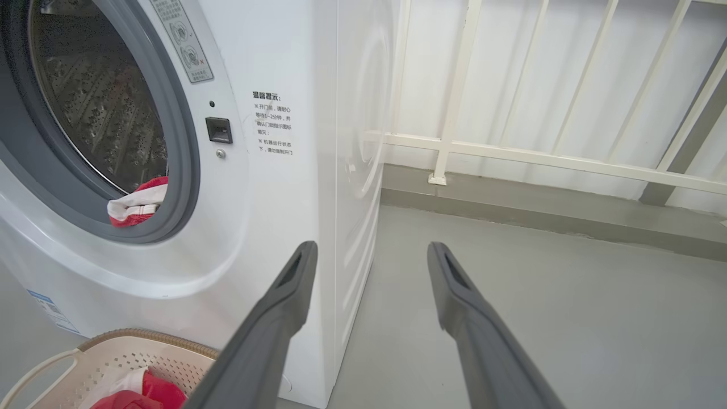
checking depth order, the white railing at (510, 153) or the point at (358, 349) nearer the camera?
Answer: point at (358, 349)
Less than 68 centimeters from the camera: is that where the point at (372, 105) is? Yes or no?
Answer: yes
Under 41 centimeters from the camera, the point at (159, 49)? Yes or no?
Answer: yes
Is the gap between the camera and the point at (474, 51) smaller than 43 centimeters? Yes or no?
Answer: no
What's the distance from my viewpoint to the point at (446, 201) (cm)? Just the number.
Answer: 111.0
